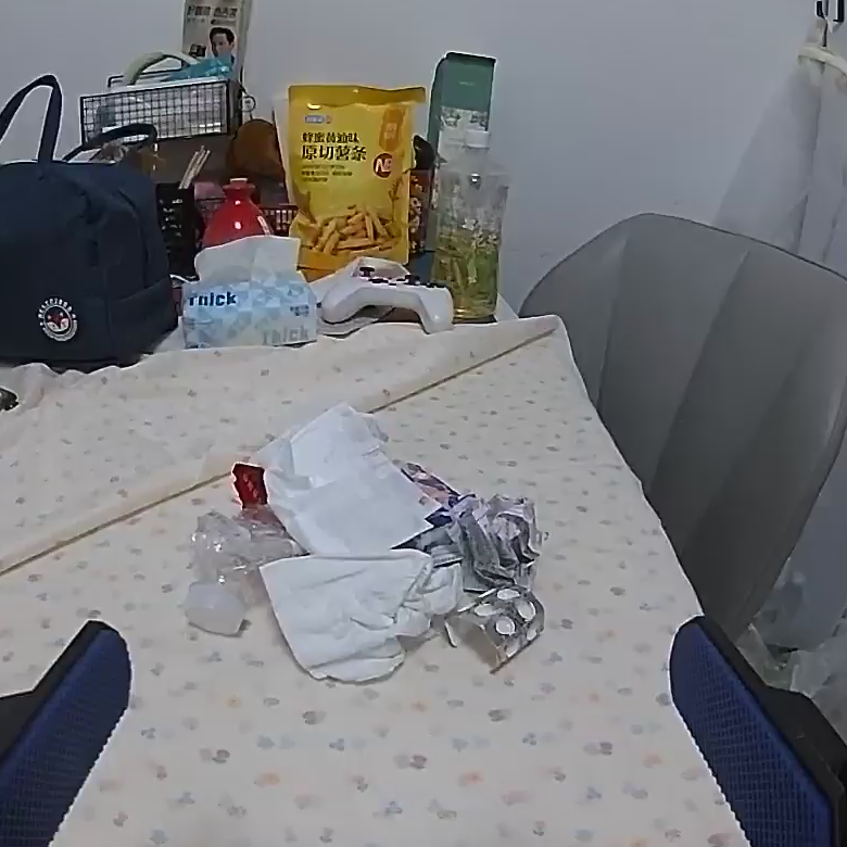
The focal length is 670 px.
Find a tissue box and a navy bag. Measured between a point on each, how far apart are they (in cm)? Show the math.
Tissue box: at (224, 312), depth ≈ 64.5 cm
Navy bag: at (55, 249), depth ≈ 53.9 cm
Gap across the image ≈ 14.8 cm
Depth gap = 64.5 - 53.9 = 10.6 cm
Straight-line distance = √(gap across the image² + depth gap²) = √(14.8² + 10.6²) = 18.2 cm
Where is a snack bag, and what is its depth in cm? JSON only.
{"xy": [351, 136], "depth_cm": 90.8}
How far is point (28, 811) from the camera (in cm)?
6.6
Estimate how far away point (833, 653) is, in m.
0.95
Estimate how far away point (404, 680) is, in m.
0.32
